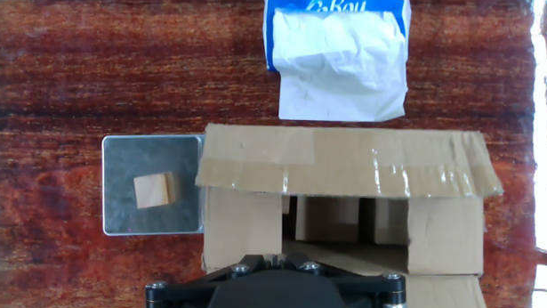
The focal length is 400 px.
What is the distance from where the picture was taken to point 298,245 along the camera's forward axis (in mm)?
379

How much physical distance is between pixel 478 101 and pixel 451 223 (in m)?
0.205

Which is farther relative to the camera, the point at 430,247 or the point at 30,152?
the point at 30,152

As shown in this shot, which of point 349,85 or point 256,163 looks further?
point 349,85

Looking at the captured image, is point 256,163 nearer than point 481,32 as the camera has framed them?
Yes

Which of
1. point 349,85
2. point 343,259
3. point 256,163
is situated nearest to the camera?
point 256,163

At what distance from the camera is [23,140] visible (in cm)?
44.9

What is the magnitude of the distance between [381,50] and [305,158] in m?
0.170

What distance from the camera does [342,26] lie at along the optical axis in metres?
0.399

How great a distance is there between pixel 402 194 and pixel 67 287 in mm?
377

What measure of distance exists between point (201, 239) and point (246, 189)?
0.191m

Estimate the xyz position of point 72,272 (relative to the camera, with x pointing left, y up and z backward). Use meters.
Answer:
(0.221, -0.131, -0.446)

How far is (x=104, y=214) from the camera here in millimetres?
432

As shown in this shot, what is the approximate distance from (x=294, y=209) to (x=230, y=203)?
0.333 ft

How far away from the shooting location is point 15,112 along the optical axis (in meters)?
0.449

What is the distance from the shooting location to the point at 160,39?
45.1 centimetres

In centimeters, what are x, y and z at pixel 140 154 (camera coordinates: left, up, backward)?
(14.3, -0.1, -43.2)

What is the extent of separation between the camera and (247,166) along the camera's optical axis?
289 mm

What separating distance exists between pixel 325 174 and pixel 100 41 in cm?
31.4

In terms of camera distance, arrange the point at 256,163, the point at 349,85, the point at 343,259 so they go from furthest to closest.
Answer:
the point at 349,85
the point at 343,259
the point at 256,163

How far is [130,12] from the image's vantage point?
0.451 m

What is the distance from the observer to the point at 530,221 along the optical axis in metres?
0.450

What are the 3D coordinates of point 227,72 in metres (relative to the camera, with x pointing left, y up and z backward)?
(0.052, 0.091, -0.451)
